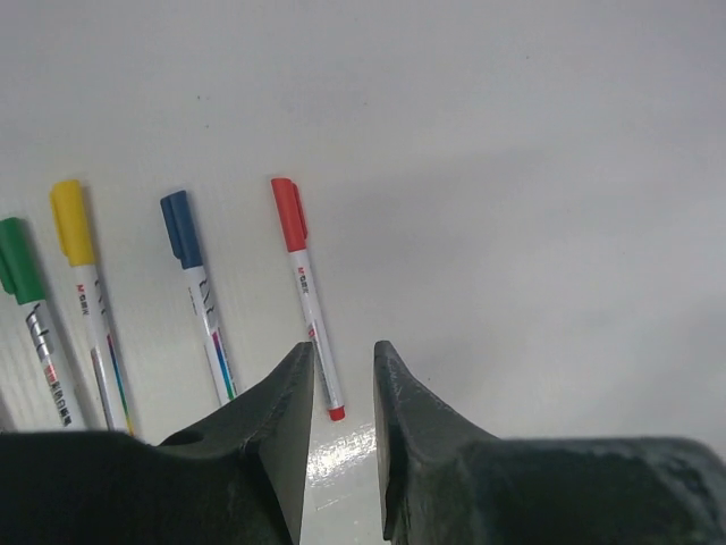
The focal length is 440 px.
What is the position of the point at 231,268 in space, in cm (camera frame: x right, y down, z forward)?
(-7.5, -0.4, 24.3)

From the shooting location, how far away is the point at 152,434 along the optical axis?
0.745 ft

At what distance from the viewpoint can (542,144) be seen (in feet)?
1.030

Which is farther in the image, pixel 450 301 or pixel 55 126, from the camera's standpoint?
pixel 450 301

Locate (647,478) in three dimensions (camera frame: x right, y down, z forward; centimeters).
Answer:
(2.1, 1.5, 3.3)

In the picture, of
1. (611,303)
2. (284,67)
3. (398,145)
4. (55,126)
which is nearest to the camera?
(55,126)

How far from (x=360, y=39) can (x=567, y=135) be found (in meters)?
0.165

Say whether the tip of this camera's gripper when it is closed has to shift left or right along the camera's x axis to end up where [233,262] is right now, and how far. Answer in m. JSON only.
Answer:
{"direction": "left", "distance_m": 0.067}

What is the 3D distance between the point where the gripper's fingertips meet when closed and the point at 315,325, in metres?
0.111

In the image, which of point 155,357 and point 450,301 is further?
point 450,301

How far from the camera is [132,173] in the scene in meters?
0.228

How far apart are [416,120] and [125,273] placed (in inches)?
7.60

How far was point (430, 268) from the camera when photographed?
0.282 metres

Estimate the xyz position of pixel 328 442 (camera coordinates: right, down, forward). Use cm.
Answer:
(-2.4, 9.7, 25.7)

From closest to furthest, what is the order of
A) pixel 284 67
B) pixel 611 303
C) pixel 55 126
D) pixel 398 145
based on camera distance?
pixel 55 126
pixel 284 67
pixel 398 145
pixel 611 303

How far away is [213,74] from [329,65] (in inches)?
2.67

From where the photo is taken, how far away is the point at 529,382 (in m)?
0.304

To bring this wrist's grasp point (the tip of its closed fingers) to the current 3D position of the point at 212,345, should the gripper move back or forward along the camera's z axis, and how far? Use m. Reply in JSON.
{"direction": "forward", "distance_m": 0.086}

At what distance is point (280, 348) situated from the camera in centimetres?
25.0

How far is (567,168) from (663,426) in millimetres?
216

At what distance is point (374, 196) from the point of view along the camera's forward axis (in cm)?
27.1

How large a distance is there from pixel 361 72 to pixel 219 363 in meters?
0.192

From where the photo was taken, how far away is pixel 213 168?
0.792 ft

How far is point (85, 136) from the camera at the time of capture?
8.72 inches

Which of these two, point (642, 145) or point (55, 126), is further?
point (642, 145)

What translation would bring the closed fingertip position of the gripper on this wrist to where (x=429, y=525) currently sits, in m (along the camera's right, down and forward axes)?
(0.015, 0.005, -0.096)

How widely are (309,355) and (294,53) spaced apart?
7.85 inches
